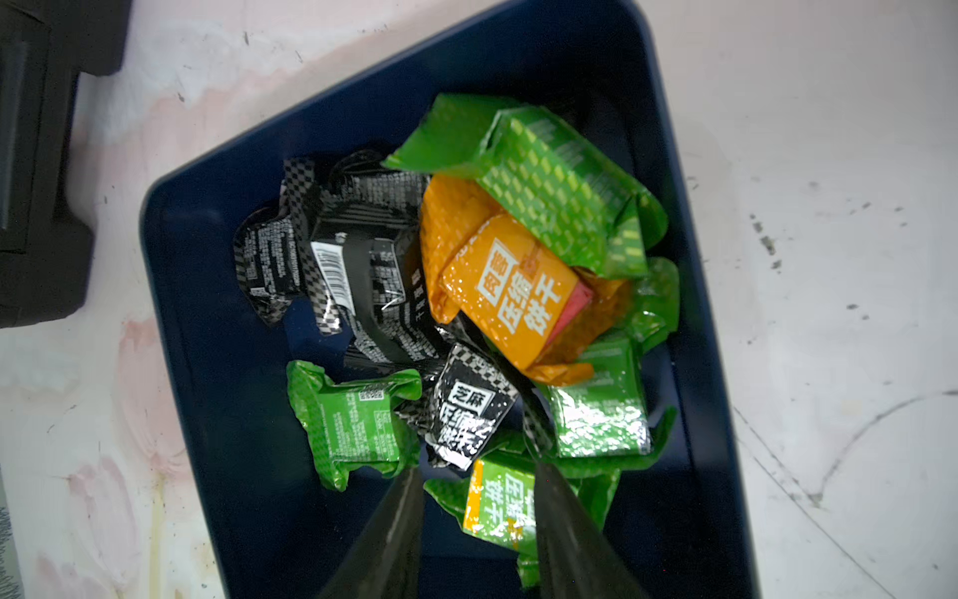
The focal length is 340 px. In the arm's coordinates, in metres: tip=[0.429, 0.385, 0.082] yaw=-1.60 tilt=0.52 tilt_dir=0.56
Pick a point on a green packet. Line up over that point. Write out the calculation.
Green packet: at (500, 505)
Where the gripper would land: (510, 420)
Gap right in the image ≈ -0.001 m
Gap up in the image ≈ -0.028 m
Image right, in the arm's axes = (cos(yaw), sin(yaw)) = (cos(-1.60), sin(-1.60)) = (-0.029, -1.000)
Image up, in the arm's axes = (-sin(yaw), cos(yaw)) = (1.000, -0.029)
Move = gap right × image right + gap up × image up = -0.001 × (-0.029, -1.000) + (-0.028) × (1.000, -0.029) = (-0.028, 0.002) m
Target = tip + move = (0.429, 0.385) + (-0.028, 0.002) = (0.401, 0.387) m
Length of the move = √((-0.028)² + 0.002²) = 0.028 m
Lined up before the move (within 0.02 m)? 0.028 ≥ 0.02, so no
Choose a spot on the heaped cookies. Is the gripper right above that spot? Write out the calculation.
Heaped cookies: at (508, 290)
Where the gripper would land: (510, 420)
Gap right in the image ≈ 0.006 m
Gap up in the image ≈ 0.051 m
Image right, in the arm's axes = (cos(yaw), sin(yaw)) = (cos(-1.60), sin(-1.60)) = (-0.029, -1.000)
Image up, in the arm's axes = (-sin(yaw), cos(yaw)) = (1.000, -0.029)
Move = gap right × image right + gap up × image up = 0.006 × (-0.029, -1.000) + 0.051 × (1.000, -0.029) = (0.051, -0.007) m
Target = tip + move = (0.429, 0.385) + (0.051, -0.007) = (0.480, 0.378) m
Length of the move = √(0.051² + (-0.007)²) = 0.051 m
Lined up (within 0.02 m)? 0.051 ≥ 0.02, so no
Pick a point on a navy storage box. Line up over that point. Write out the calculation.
Navy storage box: at (207, 363)
Where the gripper would land: (510, 420)
Gap right in the image ≈ -0.124 m
Gap up in the image ≈ 0.020 m
Image right, in the arm's axes = (cos(yaw), sin(yaw)) = (cos(-1.60), sin(-1.60)) = (-0.029, -1.000)
Image up, in the arm's axes = (-sin(yaw), cos(yaw)) = (1.000, -0.029)
Move = gap right × image right + gap up × image up = -0.124 × (-0.029, -1.000) + 0.020 × (1.000, -0.029) = (0.024, 0.123) m
Target = tip + move = (0.429, 0.385) + (0.024, 0.123) = (0.453, 0.508) m
Length of the move = √(0.024² + 0.123²) = 0.125 m
Lined up before the move (within 0.02 m)? 0.125 ≥ 0.02, so no
